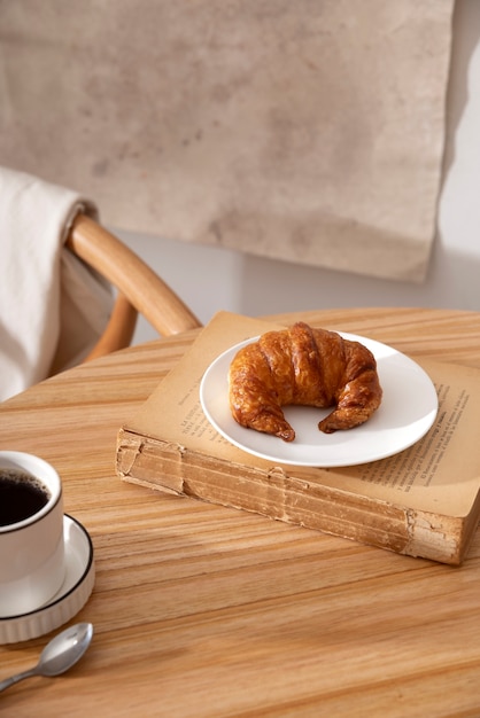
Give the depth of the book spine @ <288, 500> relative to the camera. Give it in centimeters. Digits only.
98.9
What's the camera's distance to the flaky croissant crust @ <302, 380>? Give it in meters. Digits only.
1.027
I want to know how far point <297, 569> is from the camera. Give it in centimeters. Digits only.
96.2
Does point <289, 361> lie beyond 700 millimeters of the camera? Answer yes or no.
yes
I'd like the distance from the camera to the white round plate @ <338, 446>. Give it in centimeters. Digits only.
100.2
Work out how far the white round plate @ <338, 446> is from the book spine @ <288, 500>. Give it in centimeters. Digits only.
5.2
